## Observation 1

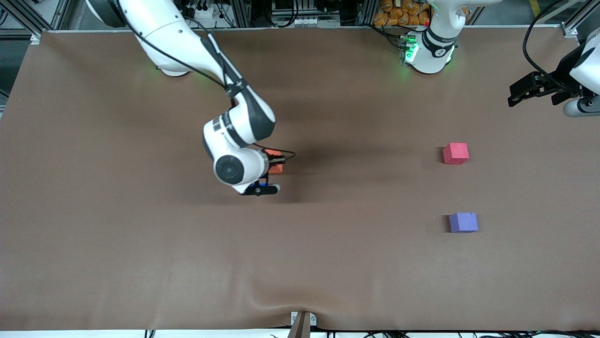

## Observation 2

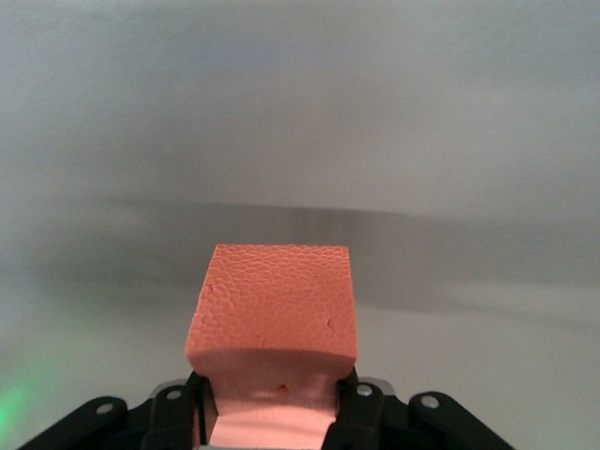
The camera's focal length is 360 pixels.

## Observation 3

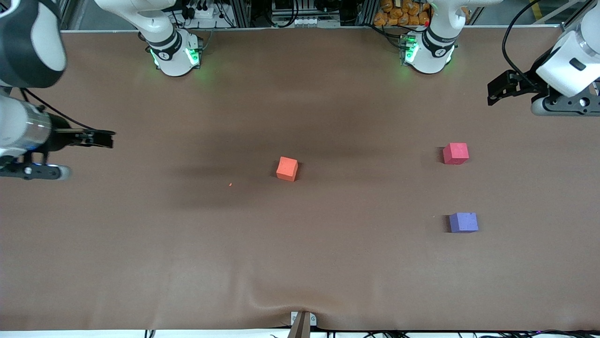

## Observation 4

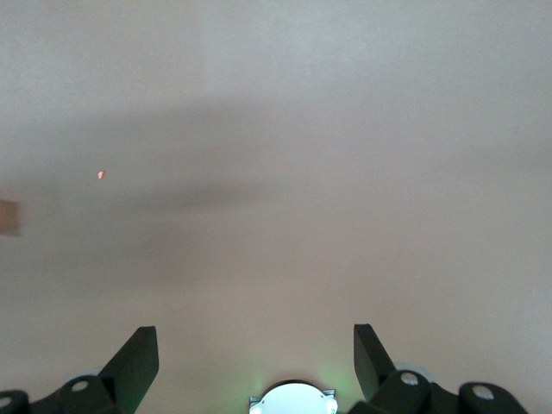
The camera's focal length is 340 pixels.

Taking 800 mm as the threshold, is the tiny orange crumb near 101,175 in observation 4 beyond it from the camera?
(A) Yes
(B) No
(B)
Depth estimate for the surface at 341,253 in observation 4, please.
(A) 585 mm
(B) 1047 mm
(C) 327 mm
(A)
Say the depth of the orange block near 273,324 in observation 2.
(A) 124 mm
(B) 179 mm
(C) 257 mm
(A)
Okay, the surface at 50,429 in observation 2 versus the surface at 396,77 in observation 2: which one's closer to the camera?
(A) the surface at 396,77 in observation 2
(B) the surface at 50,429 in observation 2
(B)
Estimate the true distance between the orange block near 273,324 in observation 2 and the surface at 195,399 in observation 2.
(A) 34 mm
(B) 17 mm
(A)
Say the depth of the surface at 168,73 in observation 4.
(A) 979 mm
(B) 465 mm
(B)
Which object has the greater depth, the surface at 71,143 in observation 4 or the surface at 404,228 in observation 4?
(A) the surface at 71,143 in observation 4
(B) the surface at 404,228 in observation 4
(B)
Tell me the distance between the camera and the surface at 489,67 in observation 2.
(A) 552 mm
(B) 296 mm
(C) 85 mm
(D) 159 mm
(D)
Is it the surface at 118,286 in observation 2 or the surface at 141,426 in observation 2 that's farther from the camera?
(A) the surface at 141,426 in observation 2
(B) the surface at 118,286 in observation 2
(B)
